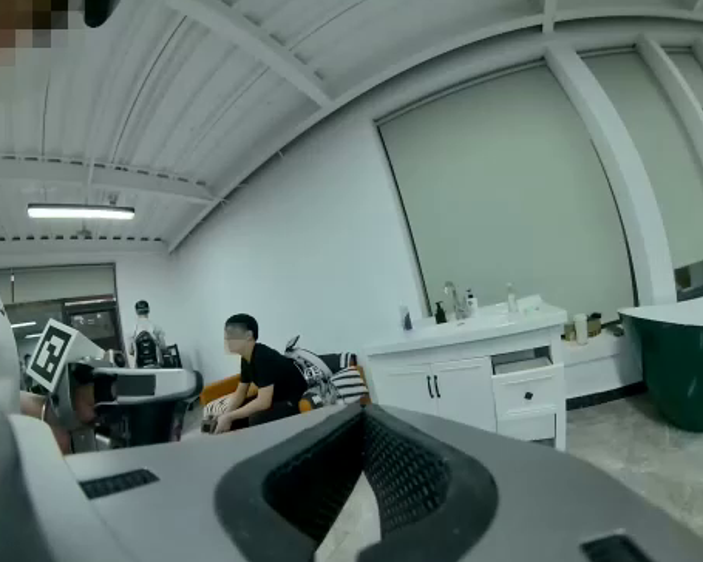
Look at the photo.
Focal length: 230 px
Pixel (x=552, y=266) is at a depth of 1.276 meters.
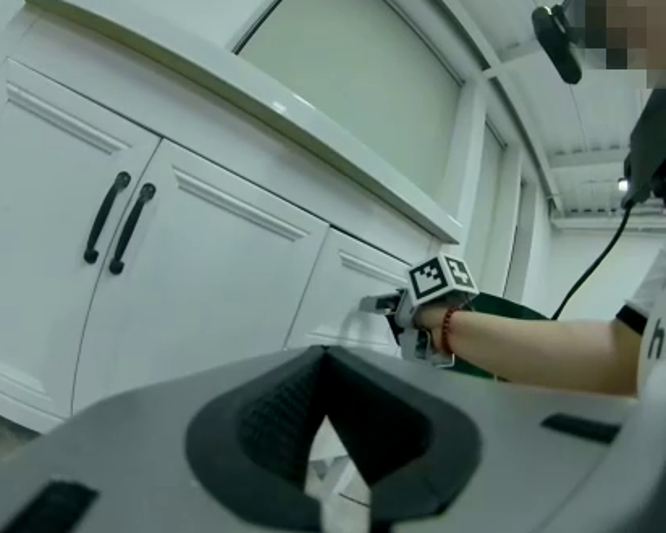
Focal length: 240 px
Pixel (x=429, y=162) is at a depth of 1.547 meters.
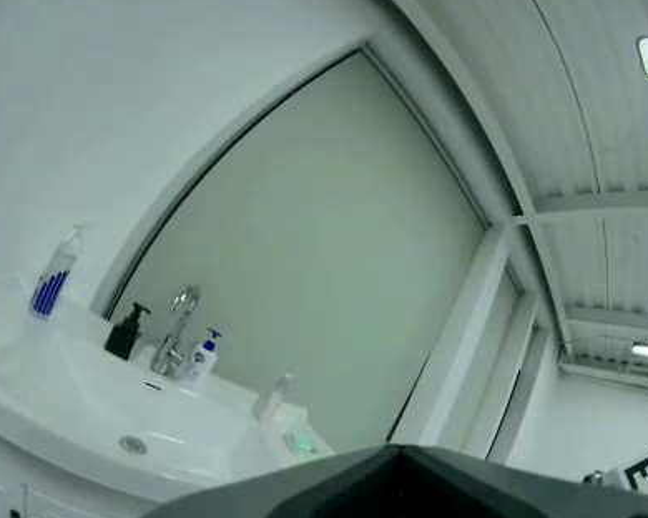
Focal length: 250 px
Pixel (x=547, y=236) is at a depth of 1.732 meters.
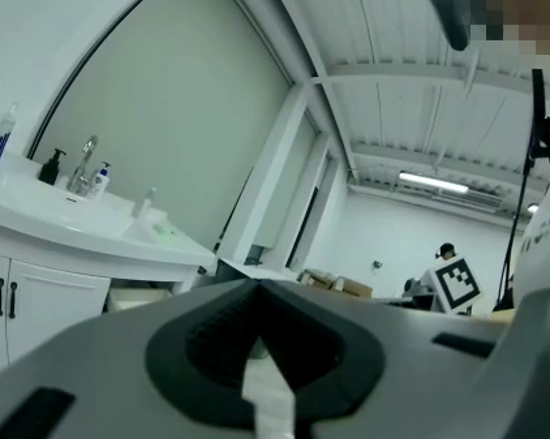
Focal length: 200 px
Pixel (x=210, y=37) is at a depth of 0.980 meters.
